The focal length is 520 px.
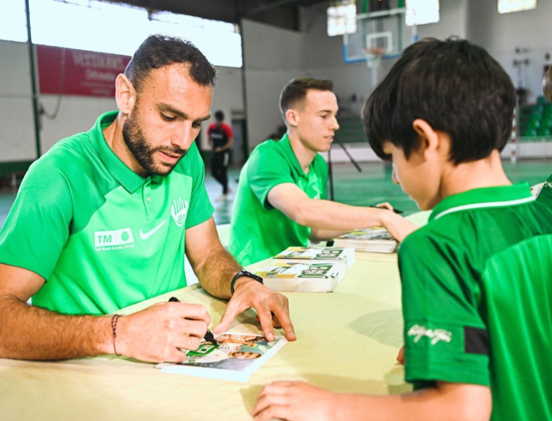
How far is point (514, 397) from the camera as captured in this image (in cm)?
72

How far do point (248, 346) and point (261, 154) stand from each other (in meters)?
1.50

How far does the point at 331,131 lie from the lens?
276 centimetres

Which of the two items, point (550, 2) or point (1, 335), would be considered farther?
point (550, 2)

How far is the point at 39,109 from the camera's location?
12.8 metres

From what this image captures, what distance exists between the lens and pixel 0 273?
1184 millimetres

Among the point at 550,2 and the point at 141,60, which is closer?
the point at 141,60

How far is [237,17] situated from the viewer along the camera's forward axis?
17875 mm

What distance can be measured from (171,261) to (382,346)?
81 cm

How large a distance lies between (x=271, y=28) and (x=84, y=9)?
27.0 feet

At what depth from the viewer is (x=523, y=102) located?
1627 centimetres

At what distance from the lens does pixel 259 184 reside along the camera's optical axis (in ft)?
8.05

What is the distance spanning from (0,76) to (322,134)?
11.5 meters

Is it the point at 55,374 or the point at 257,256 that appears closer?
the point at 55,374

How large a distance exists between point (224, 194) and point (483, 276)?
881 centimetres

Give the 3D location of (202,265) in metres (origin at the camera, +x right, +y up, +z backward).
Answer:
(-0.24, -0.18, -1.72)

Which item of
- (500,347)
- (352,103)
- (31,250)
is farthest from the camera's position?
(352,103)

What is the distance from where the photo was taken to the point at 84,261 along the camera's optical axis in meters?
1.44

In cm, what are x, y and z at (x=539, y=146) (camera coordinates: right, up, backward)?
(735, 177, -1459)

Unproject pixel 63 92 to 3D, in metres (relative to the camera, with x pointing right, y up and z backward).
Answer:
(-5.37, 2.97, -13.23)

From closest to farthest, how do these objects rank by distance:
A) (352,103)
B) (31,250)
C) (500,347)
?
1. (500,347)
2. (31,250)
3. (352,103)

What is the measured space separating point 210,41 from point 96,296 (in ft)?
54.3

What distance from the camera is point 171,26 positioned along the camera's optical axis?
50.3 ft
